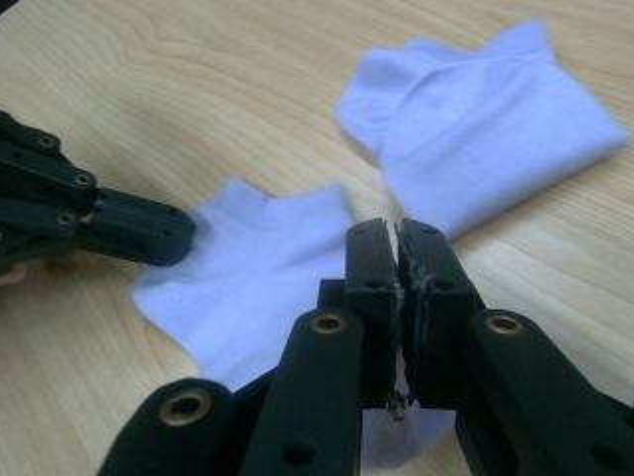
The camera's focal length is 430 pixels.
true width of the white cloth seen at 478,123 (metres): 0.08
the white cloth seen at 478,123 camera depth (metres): 0.17
